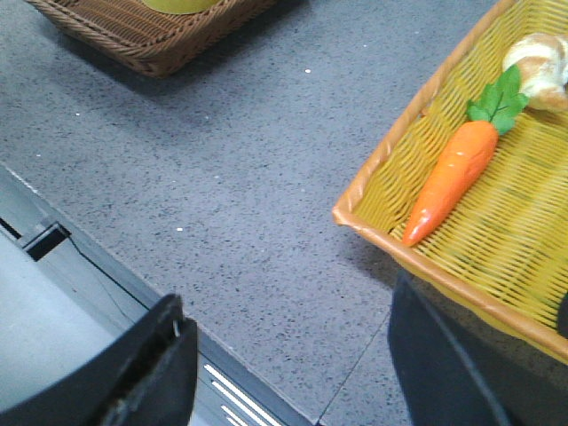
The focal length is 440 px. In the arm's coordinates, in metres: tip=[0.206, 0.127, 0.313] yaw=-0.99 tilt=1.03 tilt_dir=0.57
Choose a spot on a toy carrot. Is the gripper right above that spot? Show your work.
Toy carrot: at (466, 155)
Spot straight below the gripper: below the picture
Error right in the picture ≈ 0.153 m
Error up in the picture ≈ 0.212 m
Picture right, in the arm's axes = (cos(yaw), sin(yaw)) = (cos(-0.99), sin(-0.99)) = (0.549, -0.836)
Picture up, in the arm's axes = (-sin(yaw), cos(yaw)) = (0.836, 0.549)
Move = error right * picture right + error up * picture up = 0.153 * (0.549, -0.836) + 0.212 * (0.836, 0.549) = (0.261, -0.012) m
Goal = tip + move = (0.206, 0.127) + (0.261, -0.012) = (0.467, 0.115) m
Distance to move = sqrt(0.261^2 + (-0.012)^2) = 0.261 m
Lined up (within 0.02 m)? 0.261 >= 0.02, so no
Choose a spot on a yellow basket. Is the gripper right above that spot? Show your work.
Yellow basket: at (495, 257)
Spot straight below the gripper: below the picture
Error right in the picture ≈ 0.168 m
Error up in the picture ≈ 0.136 m
Picture right, in the arm's axes = (cos(yaw), sin(yaw)) = (cos(-0.99), sin(-0.99)) = (0.549, -0.836)
Picture up, in the arm's axes = (-sin(yaw), cos(yaw)) = (0.836, 0.549)
Move = error right * picture right + error up * picture up = 0.168 * (0.549, -0.836) + 0.136 * (0.836, 0.549) = (0.206, -0.066) m
Goal = tip + move = (0.206, 0.127) + (0.206, -0.066) = (0.412, 0.061) m
Distance to move = sqrt(0.206^2 + (-0.066)^2) = 0.216 m
Lined up (within 0.02 m)? 0.216 >= 0.02, so no
